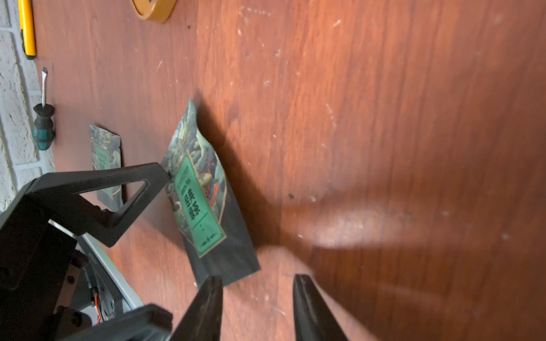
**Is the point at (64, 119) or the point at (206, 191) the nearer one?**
point at (206, 191)

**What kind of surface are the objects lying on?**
They are lying on a reddish-brown wooden surface.

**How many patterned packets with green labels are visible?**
Two packets

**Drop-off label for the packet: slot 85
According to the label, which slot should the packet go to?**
The packet should go to slot 85.

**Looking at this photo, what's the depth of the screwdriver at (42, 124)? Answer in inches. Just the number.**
15.0

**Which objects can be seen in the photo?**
Patterned packets, a screwdriver, a yellow tool, a round yellowish object, black gripper parts

